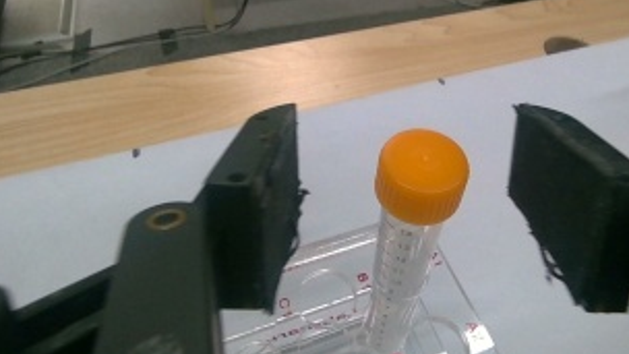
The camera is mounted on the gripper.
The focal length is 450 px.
- How wide does the hand have to open to take the orange cap? [mm] Number only.
= 19
- Find the depth of the orange cap. [mm] Number only.
= 99
